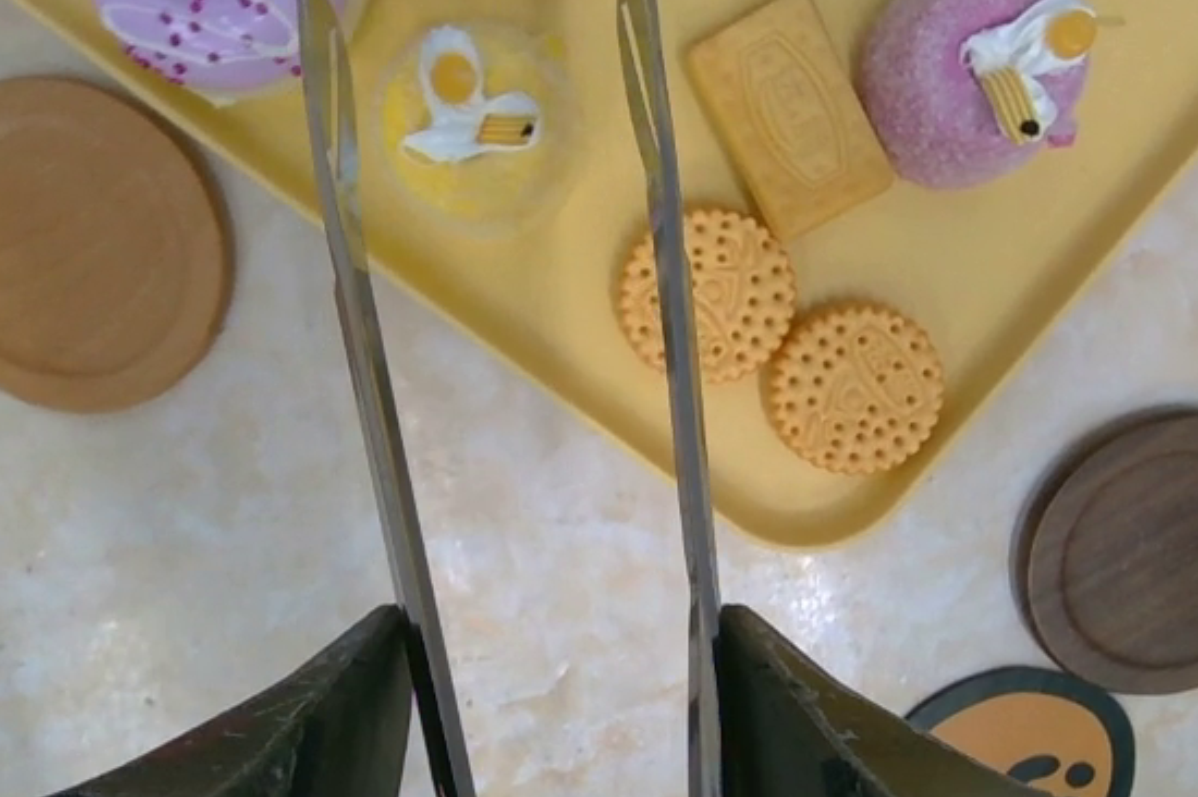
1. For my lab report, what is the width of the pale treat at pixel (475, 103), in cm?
4.5 centimetres
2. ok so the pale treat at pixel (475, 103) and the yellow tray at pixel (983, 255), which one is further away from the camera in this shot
The yellow tray
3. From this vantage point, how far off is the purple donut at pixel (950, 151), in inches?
9.2 inches
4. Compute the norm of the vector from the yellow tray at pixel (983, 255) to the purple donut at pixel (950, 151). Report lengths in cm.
3.9 centimetres
